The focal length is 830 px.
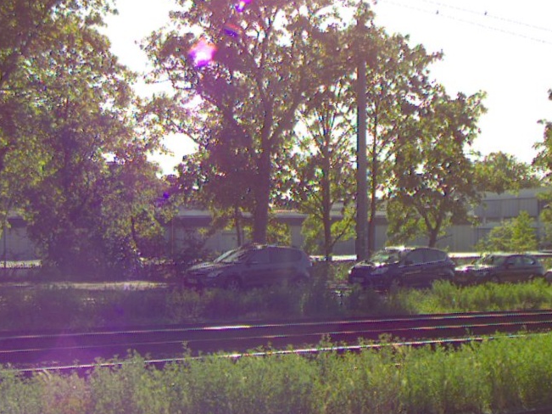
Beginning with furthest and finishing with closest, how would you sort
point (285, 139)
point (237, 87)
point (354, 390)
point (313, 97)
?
point (285, 139) → point (313, 97) → point (237, 87) → point (354, 390)

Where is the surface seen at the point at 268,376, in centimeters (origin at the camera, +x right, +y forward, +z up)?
(-7, 591, -115)

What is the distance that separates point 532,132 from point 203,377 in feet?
156

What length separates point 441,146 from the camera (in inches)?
1589

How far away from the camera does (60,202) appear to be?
30.9 metres

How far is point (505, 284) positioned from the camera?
21.4 meters

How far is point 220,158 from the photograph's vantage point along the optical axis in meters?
36.8

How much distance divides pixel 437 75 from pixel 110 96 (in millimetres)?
15776

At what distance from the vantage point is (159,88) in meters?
34.2

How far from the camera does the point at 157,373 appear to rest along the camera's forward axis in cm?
558

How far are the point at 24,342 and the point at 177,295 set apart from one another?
4.82m

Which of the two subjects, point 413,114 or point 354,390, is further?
point 413,114

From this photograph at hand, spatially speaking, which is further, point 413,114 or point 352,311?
point 413,114

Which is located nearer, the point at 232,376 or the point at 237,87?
the point at 232,376

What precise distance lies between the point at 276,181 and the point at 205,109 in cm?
497

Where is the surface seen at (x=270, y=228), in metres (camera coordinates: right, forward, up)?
(-0.32, 39.86, -0.97)

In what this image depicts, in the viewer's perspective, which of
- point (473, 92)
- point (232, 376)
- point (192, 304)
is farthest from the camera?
point (473, 92)

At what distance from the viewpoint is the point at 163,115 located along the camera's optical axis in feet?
114

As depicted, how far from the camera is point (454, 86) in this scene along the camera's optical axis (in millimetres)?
40232

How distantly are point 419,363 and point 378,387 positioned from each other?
2.04 ft

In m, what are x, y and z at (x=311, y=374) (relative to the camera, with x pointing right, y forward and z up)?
(0.24, 6.14, -1.17)

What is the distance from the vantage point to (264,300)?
1585 centimetres

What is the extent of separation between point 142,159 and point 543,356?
107 ft
